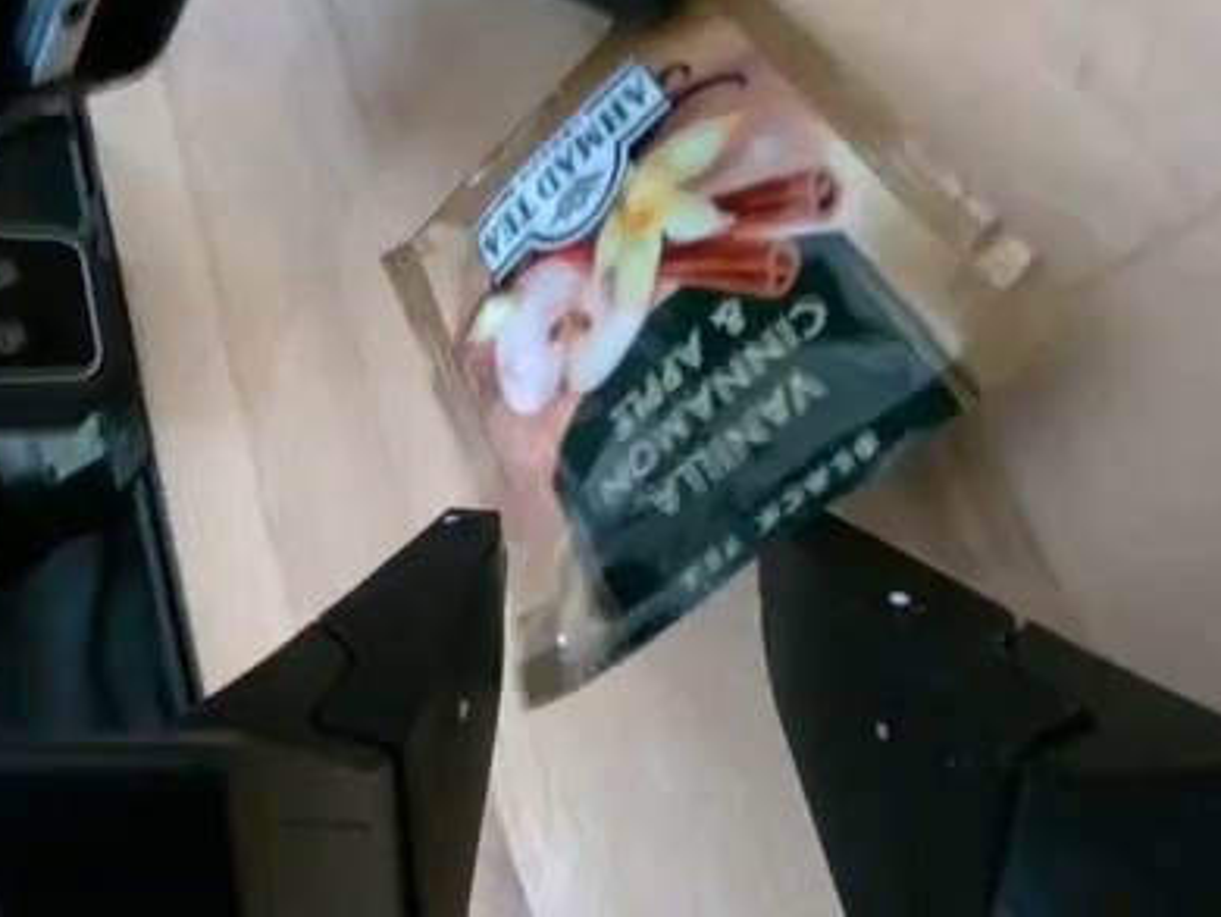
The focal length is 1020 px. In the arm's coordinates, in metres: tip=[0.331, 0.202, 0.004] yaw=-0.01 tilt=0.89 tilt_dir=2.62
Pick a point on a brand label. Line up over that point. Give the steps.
Brand label: pixel (561, 195)
Where the gripper would land: (655, 526)
Error right in the picture: about -0.021 m
Error up in the picture: about 0.041 m
Picture right, in the arm's axes = (cos(yaw), sin(yaw)) = (cos(-0.01), sin(-0.01)) = (1.000, -0.010)
Picture up, in the arm's axes = (-sin(yaw), cos(yaw)) = (0.010, 1.000)
Move = error right * picture right + error up * picture up = -0.021 * (1.000, -0.010) + 0.041 * (0.010, 1.000) = (-0.021, 0.041) m
New position = tip + move = (0.331, 0.202) + (-0.021, 0.041) = (0.310, 0.243) m
Distance to move = sqrt((-0.021)^2 + 0.041^2) = 0.046 m
Already lined up (within 0.02 m)? 0.046 >= 0.02, so no
